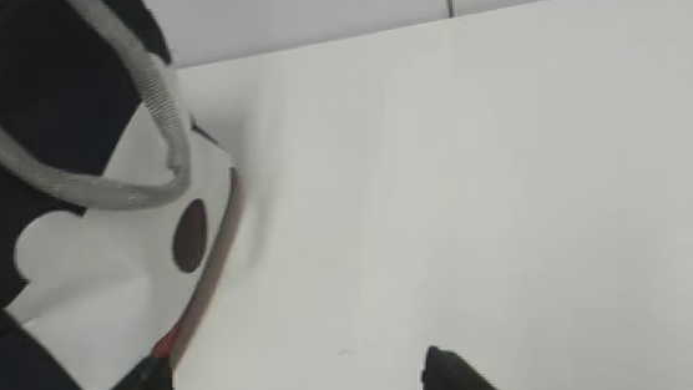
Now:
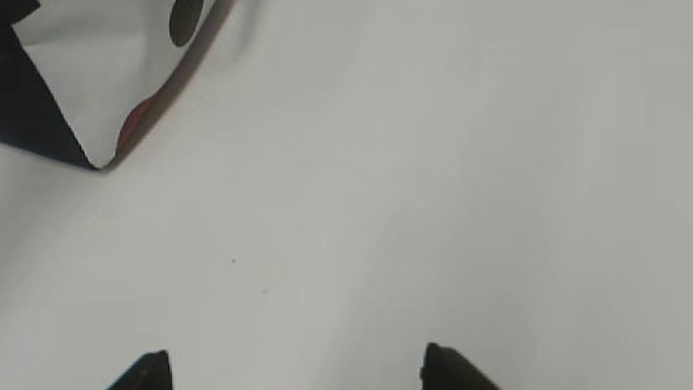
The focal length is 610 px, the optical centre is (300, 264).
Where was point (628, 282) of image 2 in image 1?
out of view
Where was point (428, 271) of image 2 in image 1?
out of view
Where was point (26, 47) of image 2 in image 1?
[24, 325]
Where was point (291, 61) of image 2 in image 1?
[305, 252]
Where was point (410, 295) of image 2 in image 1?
out of view
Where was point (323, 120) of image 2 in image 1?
[350, 302]
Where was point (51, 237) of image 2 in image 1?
out of view
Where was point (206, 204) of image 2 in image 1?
out of view
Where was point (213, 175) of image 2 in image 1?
out of view
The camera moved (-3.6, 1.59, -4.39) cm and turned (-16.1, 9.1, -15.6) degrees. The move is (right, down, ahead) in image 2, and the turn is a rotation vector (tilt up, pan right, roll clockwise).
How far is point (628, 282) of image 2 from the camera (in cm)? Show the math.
Same point in image 1: out of view, so can't triangulate
Depth: about 34.2 cm
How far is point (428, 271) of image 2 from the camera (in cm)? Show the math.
Same point in image 1: out of view, so can't triangulate
Depth: about 35.6 cm
